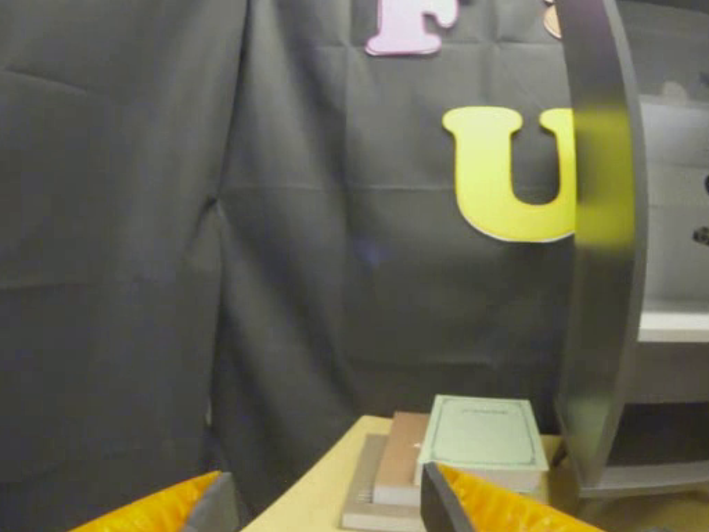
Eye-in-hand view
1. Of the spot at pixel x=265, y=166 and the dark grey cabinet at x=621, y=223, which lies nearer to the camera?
the dark grey cabinet at x=621, y=223
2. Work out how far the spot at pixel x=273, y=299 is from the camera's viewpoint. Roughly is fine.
around 1.03 m
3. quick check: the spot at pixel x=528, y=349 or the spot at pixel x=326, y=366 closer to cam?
the spot at pixel x=528, y=349
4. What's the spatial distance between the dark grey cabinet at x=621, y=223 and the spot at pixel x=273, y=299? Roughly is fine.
around 0.78 m
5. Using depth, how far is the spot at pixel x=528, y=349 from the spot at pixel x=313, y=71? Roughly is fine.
around 0.90 m
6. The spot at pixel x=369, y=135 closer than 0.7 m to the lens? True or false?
false
